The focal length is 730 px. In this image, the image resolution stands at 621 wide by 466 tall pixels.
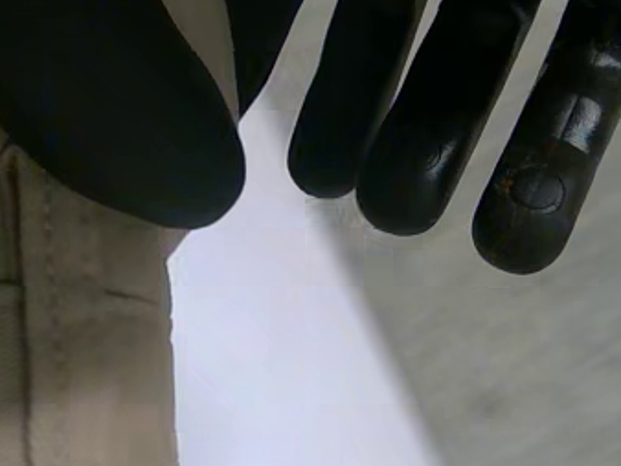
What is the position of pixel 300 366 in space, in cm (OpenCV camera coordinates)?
(-0.8, 10.3, 56.1)

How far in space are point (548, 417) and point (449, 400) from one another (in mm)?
89

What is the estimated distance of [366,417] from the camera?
60.6 centimetres

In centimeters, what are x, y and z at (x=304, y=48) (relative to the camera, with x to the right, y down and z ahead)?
(-0.7, -19.3, 76.5)

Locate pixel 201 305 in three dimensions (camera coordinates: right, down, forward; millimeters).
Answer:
(-75, 50, 493)

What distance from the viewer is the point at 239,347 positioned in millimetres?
504

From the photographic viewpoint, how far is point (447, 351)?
2.201 feet

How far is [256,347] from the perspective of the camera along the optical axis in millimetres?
523

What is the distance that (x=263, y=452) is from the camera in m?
0.464

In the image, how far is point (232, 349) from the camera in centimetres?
49.6

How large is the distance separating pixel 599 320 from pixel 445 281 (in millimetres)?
138

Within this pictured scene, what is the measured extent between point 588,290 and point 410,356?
17.3 cm

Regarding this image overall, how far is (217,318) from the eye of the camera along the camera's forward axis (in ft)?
1.645

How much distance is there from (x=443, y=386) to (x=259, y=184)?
0.253 meters

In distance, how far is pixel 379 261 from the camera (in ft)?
2.330

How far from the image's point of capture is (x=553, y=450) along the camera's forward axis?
2.034ft
